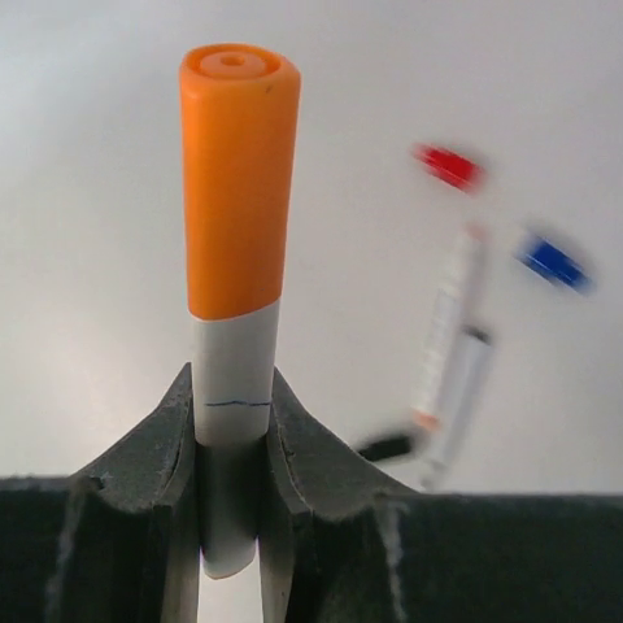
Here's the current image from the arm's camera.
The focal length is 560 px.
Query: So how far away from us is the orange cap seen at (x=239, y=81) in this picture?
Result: 5.4cm
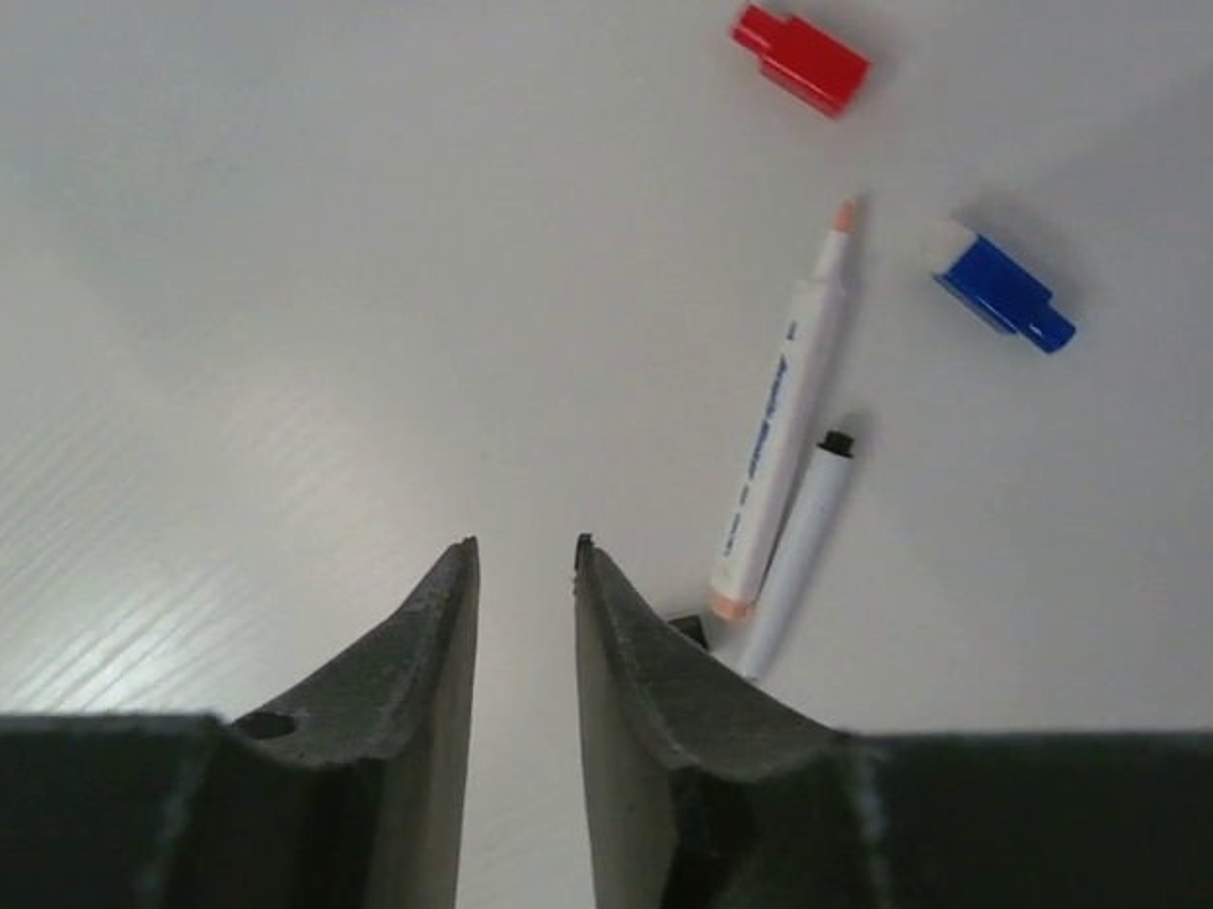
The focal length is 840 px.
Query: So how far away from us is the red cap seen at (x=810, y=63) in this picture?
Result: 19.9cm
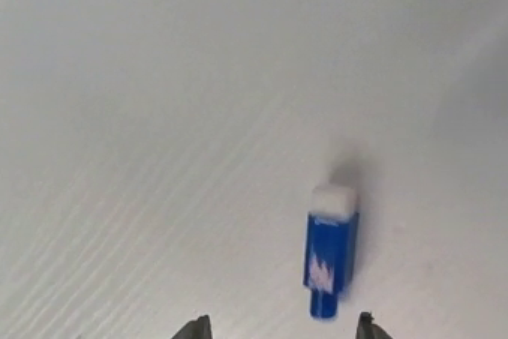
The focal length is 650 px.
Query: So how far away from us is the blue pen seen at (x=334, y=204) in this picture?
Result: 18.8cm
